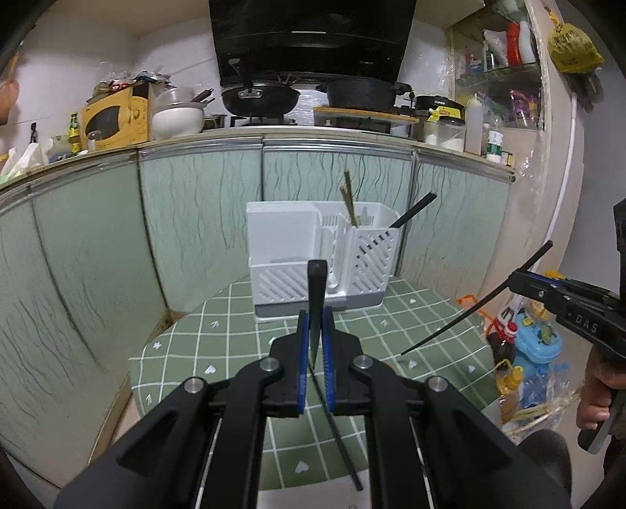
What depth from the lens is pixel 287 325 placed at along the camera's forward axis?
389mm

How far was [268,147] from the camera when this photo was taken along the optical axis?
24.64 inches

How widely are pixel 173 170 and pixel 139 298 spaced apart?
468 mm

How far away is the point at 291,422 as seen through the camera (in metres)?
0.24

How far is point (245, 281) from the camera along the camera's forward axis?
502mm

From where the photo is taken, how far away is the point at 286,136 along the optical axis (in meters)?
0.62

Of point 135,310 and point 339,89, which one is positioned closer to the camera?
point 135,310

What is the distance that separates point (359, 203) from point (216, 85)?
1.15 metres

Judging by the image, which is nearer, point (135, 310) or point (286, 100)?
point (135, 310)

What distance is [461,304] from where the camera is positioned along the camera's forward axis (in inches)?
29.61

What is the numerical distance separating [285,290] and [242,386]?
312 mm

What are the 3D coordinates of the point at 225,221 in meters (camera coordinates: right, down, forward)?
(-0.276, -0.121, 0.723)

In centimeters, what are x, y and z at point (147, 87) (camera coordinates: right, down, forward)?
(-69.7, -72.4, 63.6)

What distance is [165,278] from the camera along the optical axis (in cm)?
82.5

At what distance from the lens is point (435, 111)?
0.78 m

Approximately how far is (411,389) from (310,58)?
126.5 centimetres

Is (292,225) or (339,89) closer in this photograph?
(292,225)

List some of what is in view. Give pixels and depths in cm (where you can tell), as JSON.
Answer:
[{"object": "green tiled table", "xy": [235, 337], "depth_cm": 35.7}, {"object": "white utensil holder", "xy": [284, 232], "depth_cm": 35.1}, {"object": "black chopstick", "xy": [317, 290]}]
